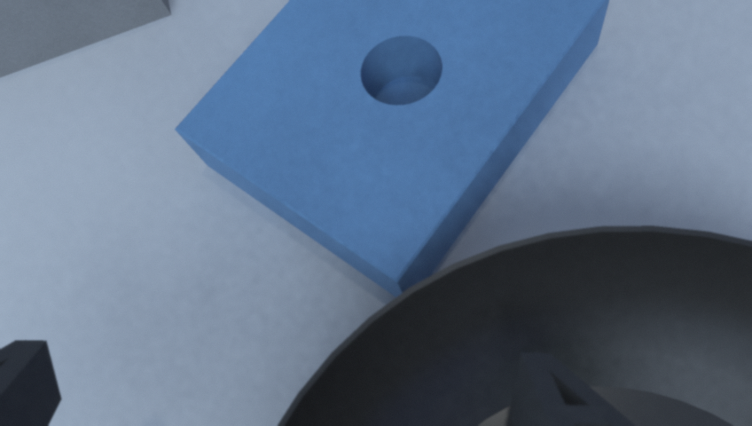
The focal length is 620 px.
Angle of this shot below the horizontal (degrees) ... 66°
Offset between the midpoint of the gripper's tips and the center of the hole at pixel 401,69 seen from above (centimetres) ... 7 cm
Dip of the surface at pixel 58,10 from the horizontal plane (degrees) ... 90°
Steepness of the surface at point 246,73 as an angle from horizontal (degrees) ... 0°
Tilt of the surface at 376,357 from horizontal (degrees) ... 68°
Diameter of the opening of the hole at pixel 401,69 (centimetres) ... 2 cm
